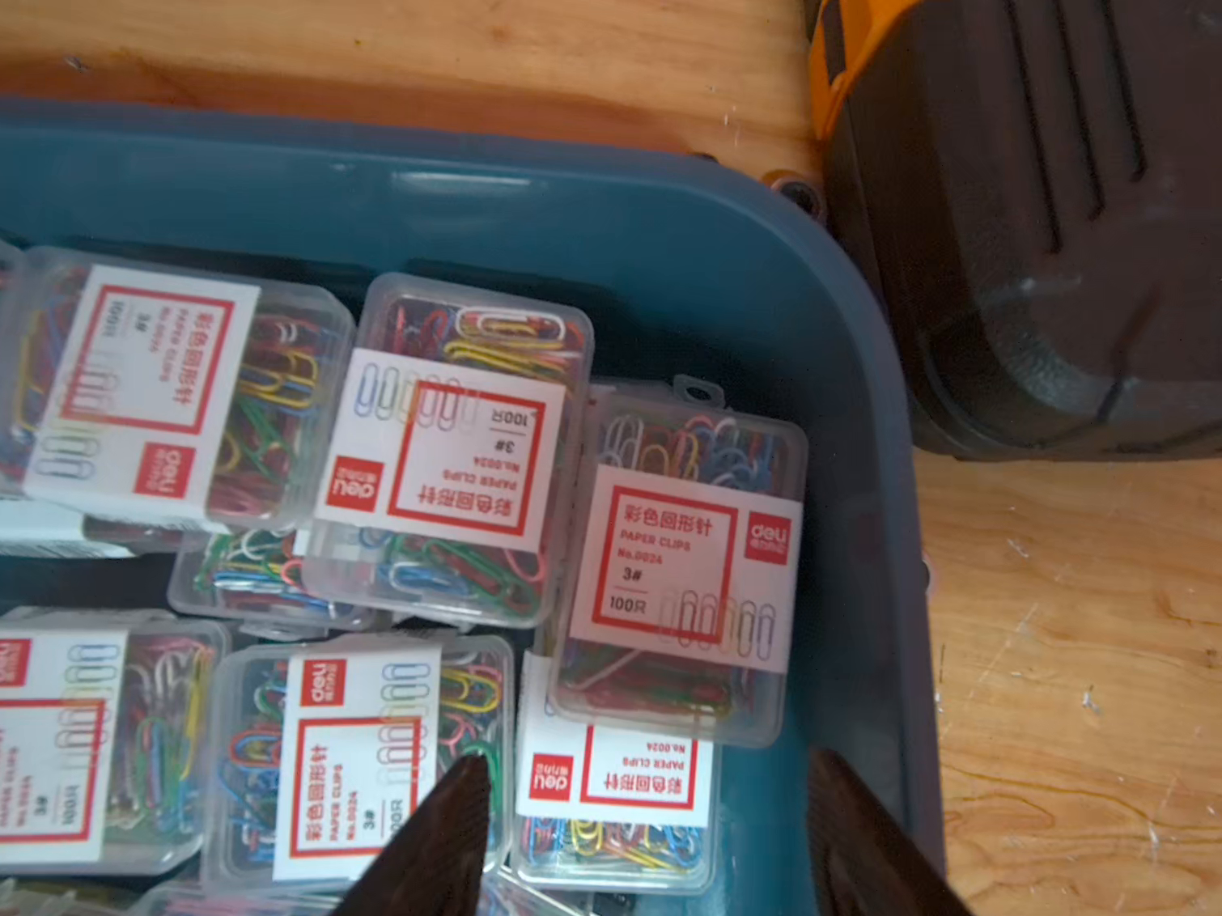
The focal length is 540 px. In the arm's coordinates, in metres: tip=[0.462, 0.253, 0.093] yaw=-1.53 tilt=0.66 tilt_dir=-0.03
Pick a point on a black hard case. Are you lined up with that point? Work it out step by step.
Black hard case: pixel (1150, 226)
Where the gripper would land if lowered straight down: (648, 747)
Error right in the image ≈ 0.115 m
Error up in the image ≈ 0.108 m
Image right, in the arm's axes = (cos(yaw), sin(yaw)) = (cos(-1.53), sin(-1.53)) = (0.041, -0.999)
Image up, in the arm's axes = (-sin(yaw), cos(yaw)) = (0.999, 0.041)
Move = error right * image right + error up * image up = 0.115 * (0.041, -0.999) + 0.108 * (0.999, 0.041) = (0.113, -0.110) m
Goal = tip + move = (0.462, 0.253) + (0.113, -0.110) = (0.575, 0.143) m
Distance to move = sqrt(0.113^2 + (-0.110)^2) = 0.158 m
Lined up (within 0.02 m)? 0.158 >= 0.02, so no
